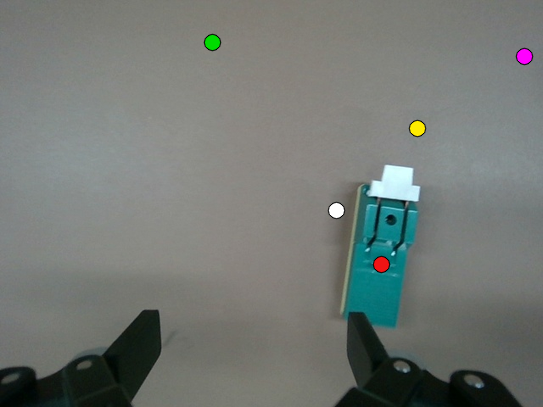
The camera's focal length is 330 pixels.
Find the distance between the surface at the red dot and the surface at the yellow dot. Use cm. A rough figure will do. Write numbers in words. fourteen centimetres
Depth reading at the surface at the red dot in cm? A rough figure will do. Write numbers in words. twenty-eight centimetres
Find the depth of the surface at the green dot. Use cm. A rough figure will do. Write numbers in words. thirty-three centimetres
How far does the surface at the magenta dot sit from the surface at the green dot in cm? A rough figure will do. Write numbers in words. thirty centimetres
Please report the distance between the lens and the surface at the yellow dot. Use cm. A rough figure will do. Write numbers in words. thirty-one centimetres
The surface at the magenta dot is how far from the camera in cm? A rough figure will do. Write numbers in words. thirty-one centimetres
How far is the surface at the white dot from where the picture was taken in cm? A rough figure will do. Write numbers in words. thirty-one centimetres
